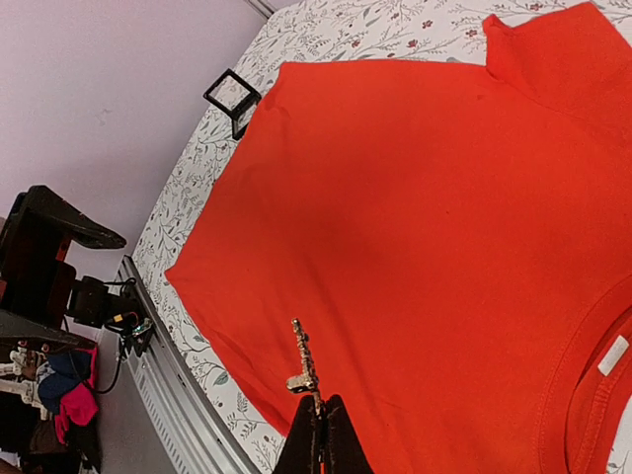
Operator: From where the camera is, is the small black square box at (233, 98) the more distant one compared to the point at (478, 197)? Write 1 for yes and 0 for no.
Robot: 1
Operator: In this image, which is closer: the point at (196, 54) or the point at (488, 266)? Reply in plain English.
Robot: Looking at the point at (196, 54) and the point at (488, 266), what sits nearer the lens is the point at (488, 266).
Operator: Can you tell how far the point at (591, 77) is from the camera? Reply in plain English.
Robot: The photo places the point at (591, 77) at a depth of 20.9 centimeters.
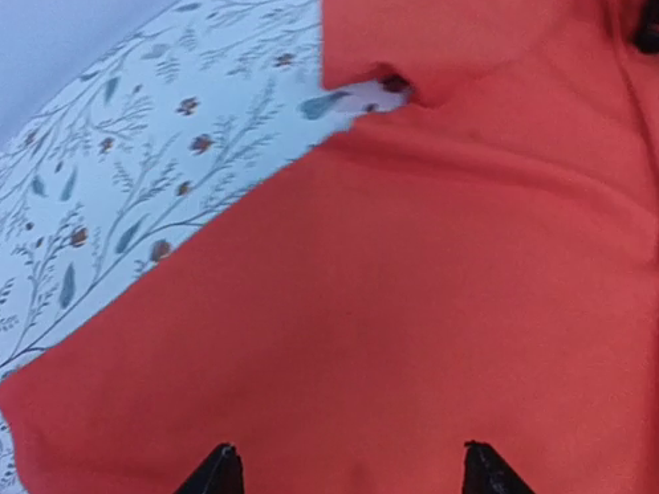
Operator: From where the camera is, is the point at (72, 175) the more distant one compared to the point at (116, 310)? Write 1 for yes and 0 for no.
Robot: 1
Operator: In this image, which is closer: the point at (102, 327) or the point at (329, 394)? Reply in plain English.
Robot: Looking at the point at (102, 327) and the point at (329, 394), what sits nearer the lens is the point at (329, 394).
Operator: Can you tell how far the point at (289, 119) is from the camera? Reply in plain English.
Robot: The photo places the point at (289, 119) at a depth of 26.8 centimeters.
